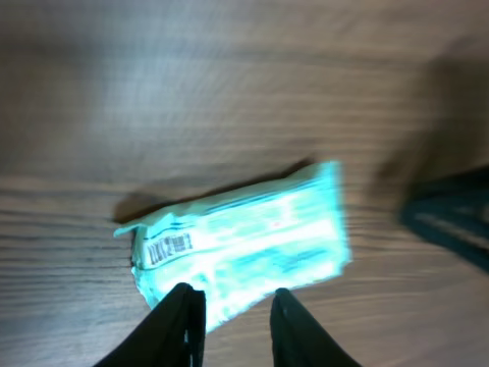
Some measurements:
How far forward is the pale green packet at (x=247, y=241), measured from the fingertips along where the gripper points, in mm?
approximately 81mm

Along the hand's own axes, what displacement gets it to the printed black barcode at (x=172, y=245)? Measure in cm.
3.0cm left; 3.1cm down; 6.9cm forward

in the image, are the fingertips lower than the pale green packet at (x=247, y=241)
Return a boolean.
true

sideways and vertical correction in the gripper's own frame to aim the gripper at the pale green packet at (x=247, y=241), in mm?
8mm right; 37mm down

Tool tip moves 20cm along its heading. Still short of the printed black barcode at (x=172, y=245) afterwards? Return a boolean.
false

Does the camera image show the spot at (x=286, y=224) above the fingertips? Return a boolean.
true

